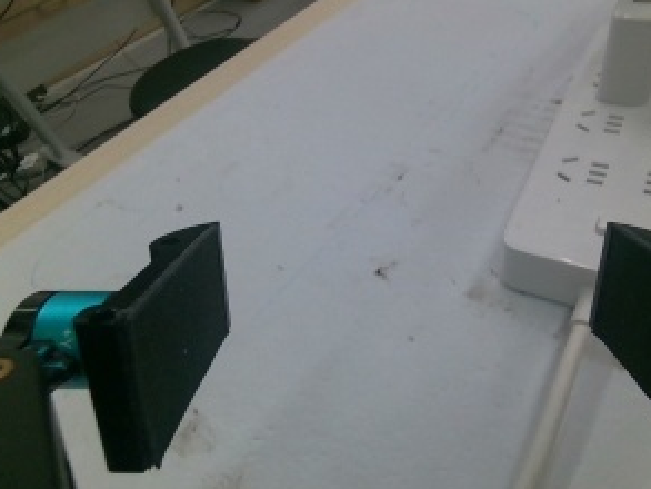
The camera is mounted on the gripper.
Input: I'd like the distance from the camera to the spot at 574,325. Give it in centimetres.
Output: 19.2 cm from the camera.
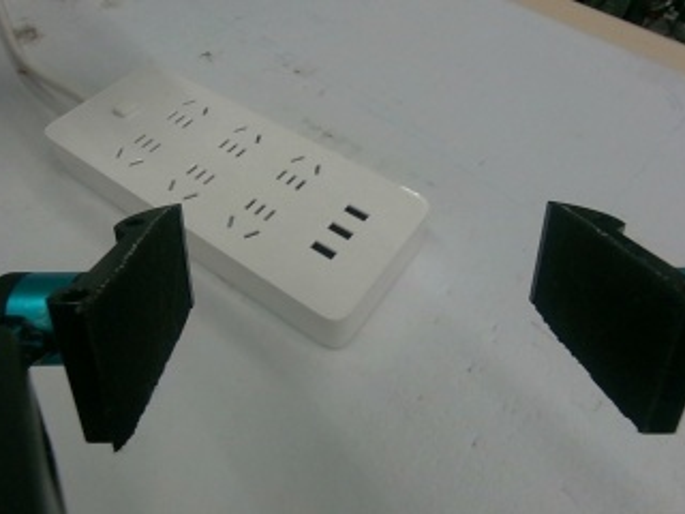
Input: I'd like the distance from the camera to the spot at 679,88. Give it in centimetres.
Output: 34.3 cm from the camera.
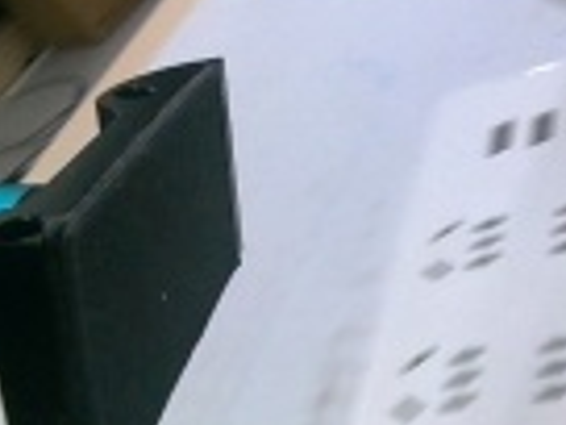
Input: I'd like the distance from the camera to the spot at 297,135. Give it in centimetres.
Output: 40.3 cm from the camera.
